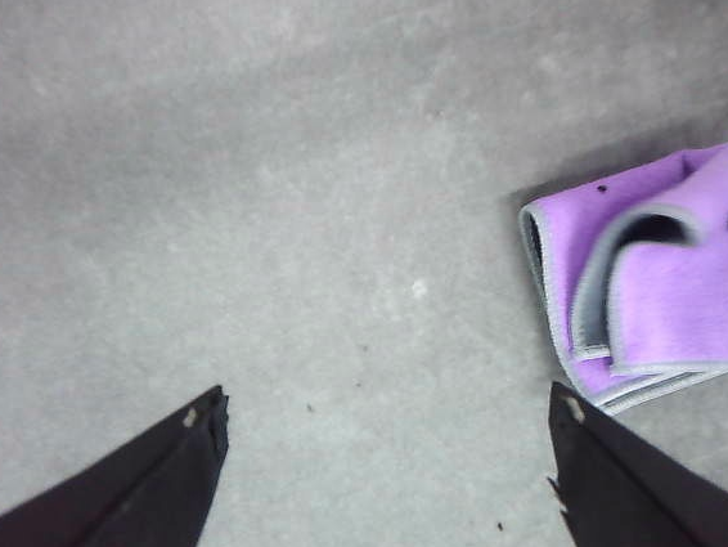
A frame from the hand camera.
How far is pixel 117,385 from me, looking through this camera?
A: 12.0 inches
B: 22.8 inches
A
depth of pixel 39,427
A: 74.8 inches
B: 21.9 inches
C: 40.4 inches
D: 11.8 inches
D
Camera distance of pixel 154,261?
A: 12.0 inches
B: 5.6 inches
A
